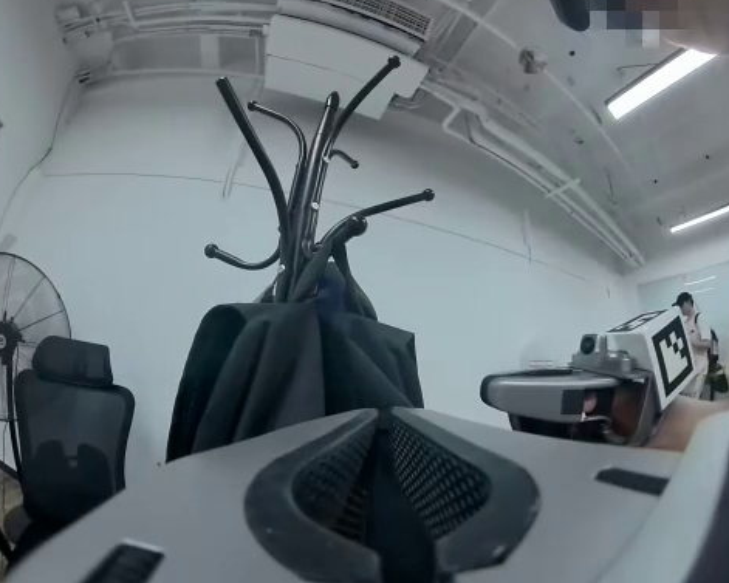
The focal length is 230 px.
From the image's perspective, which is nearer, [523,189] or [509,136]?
[509,136]

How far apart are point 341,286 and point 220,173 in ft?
4.654

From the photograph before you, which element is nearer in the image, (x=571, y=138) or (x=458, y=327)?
(x=458, y=327)

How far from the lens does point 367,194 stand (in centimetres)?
149.4

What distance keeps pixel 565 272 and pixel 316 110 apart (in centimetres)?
303.6

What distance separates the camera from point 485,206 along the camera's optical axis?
1.875 metres

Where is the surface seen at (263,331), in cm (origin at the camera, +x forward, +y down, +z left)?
(15.1, 2.7, 6.8)

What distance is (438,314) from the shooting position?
58.59 inches

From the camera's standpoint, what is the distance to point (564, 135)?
1.879 m

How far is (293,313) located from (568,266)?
10.729 feet

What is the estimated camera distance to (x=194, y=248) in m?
1.086

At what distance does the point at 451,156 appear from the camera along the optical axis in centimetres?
184.9

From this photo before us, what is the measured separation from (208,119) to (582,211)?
3548mm

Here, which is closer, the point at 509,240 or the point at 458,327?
the point at 458,327

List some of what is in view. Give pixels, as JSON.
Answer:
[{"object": "backpack", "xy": [290, 362]}]

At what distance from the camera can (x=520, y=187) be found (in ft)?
7.030

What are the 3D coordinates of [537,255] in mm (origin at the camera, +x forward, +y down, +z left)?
(2033, -363, -1773)

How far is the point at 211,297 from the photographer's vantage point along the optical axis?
3.540 ft
